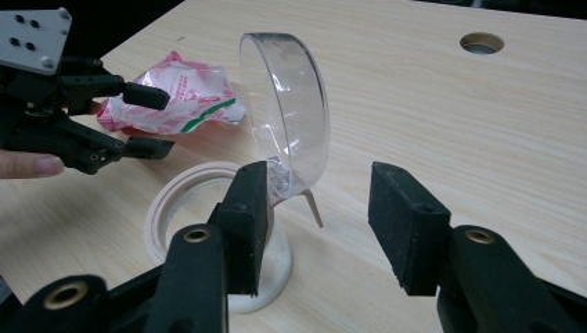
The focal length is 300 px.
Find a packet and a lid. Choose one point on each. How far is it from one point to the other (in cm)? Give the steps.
Packet: pixel (194, 82), depth ≈ 34.5 cm
Lid: pixel (284, 99), depth ≈ 11.9 cm
Difference across the image ≈ 13.0 cm
Depth difference = 34.5 - 11.9 = 22.6 cm
Straight-line distance = sqrt(difference across the image^2 + depth difference^2) = sqrt(13.0^2 + 22.6^2) = 26.1 cm
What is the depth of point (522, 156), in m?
0.272
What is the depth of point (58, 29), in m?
0.202
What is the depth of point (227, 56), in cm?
45.5
